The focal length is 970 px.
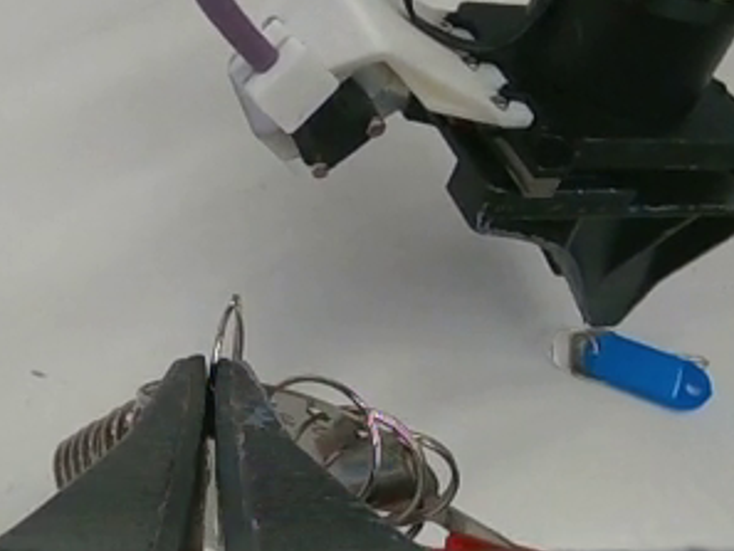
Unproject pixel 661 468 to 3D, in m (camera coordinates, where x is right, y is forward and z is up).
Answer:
(0.109, 0.383, -0.072)

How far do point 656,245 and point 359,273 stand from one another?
0.133 meters

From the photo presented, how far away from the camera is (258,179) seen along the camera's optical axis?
451 mm

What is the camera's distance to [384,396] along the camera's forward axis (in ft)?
1.302

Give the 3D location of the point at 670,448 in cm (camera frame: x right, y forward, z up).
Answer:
(11.3, 38.7, -6.5)

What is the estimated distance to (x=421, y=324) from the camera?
41.4cm

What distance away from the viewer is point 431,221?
0.440 meters

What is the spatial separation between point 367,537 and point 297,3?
0.683 ft

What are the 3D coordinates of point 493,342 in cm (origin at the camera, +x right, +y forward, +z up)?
(5.0, 41.0, -2.7)

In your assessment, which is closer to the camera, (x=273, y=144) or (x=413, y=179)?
(x=273, y=144)

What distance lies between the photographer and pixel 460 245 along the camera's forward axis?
1.423ft

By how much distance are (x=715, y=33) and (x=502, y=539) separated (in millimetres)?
189

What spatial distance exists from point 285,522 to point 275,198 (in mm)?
367

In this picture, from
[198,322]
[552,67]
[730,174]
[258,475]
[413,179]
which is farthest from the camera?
[413,179]

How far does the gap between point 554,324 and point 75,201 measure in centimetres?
22.2

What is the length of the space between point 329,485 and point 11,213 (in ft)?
1.263

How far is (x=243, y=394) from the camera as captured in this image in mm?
126

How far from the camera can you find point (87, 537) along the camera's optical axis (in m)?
0.079

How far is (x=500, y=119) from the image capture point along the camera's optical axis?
0.911ft

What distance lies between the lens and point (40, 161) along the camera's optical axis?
0.456 m

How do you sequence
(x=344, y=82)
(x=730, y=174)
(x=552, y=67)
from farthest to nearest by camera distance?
(x=730, y=174) → (x=552, y=67) → (x=344, y=82)

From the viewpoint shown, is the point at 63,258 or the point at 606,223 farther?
the point at 63,258

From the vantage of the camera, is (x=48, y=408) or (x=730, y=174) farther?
(x=48, y=408)
